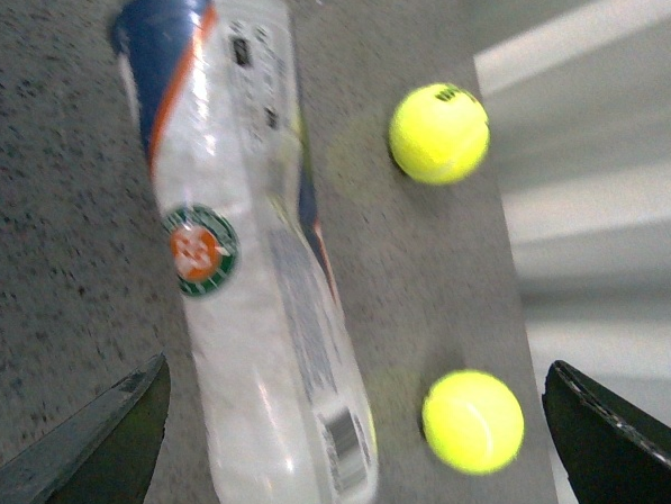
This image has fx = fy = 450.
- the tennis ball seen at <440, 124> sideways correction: right: 7.1 centimeters
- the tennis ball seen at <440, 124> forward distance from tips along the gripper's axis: 21.7 centimeters
